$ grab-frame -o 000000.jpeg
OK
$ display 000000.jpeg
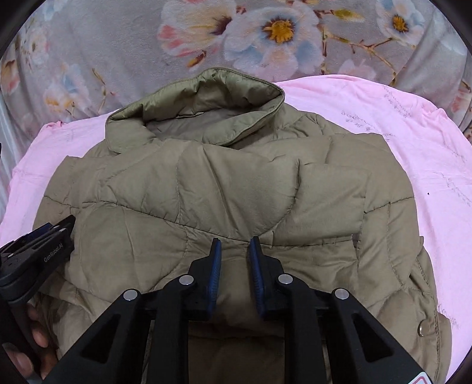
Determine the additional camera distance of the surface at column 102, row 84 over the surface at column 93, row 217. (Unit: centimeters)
22.5 centimetres
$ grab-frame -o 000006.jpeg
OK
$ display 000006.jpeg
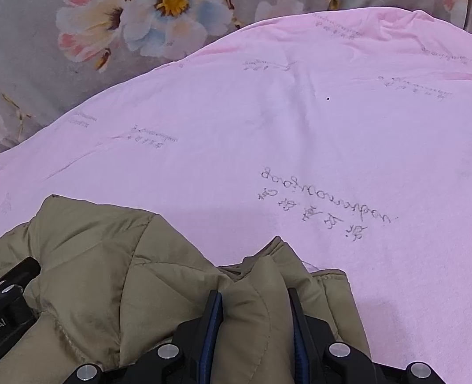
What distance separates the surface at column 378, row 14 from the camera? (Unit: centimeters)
40.9 centimetres
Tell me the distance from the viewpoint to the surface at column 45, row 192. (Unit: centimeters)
33.9 centimetres
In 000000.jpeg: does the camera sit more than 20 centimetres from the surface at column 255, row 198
no
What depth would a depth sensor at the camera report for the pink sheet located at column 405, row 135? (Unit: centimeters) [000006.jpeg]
20.3 centimetres
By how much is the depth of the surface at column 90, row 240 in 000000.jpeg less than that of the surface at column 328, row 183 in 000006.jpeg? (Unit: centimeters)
7.5 centimetres
